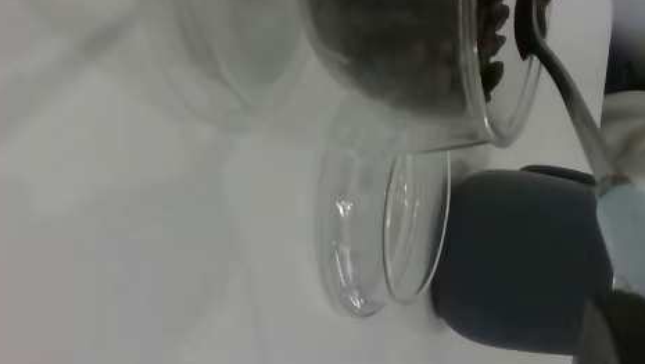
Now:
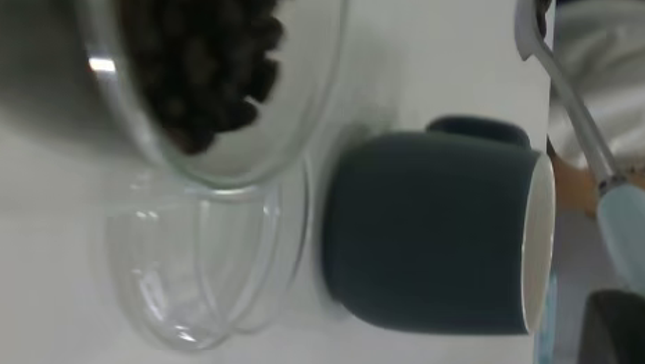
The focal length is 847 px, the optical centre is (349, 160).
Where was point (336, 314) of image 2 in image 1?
[439, 325]
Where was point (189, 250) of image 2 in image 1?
[362, 235]
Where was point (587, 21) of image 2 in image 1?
[629, 111]
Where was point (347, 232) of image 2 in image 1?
[463, 248]
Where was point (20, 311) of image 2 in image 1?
[272, 250]
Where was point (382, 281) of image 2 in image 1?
[492, 292]
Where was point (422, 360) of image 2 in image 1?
out of view
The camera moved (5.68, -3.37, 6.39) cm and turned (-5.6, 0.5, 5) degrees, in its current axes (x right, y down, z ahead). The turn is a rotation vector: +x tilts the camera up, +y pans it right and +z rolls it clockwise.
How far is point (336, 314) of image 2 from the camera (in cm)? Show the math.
Match in image 1: (439, 325)
Lens distortion: small
With the camera's turn undone = (439, 325) rotated by (5.6, -0.5, -5) degrees = (441, 232)
Shift in x = 441 − 336 = 105 px
Pixels from centre = 441 − 349 = 92 px
Depth = (focal length × move right − pixels from centre × move ahead) / shift = (847 × 5.68 − 92 × 6.39) / 105 = (4810.96 − 587.88) / 105 = 4223.08 / 105 = 40.2 cm
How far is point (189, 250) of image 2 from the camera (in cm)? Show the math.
Match in image 1: (362, 235)
Lens distortion: small
With the camera's turn undone = (362, 235) rotated by (5.6, -0.5, -5) degrees = (357, 151)
Shift in x = 357 − 189 = 168 px
Pixels from centre = 357 − 349 = 8 px
Depth = (focal length × move right − pixels from centre × move ahead) / shift = (847 × 5.68 − 8 × 6.39) / 168 = (4810.96 − 51.12) / 168 = 4759.84 / 168 = 28.3 cm
